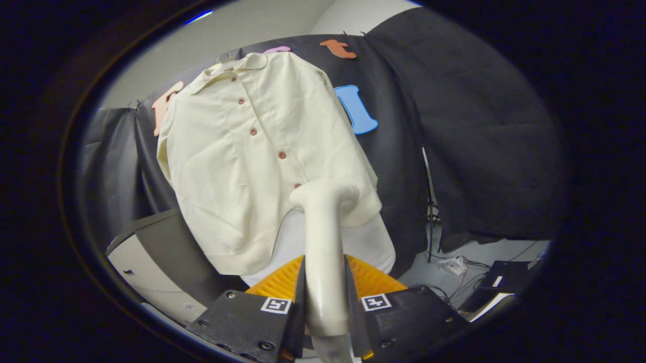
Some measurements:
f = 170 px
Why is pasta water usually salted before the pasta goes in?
Salting the water seasons the pasta as it cooks.
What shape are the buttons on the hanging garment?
The buttons are round.
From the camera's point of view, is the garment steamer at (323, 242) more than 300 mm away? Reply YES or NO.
NO
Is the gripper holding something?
Yes, the gripper is holding a white object by its handle.
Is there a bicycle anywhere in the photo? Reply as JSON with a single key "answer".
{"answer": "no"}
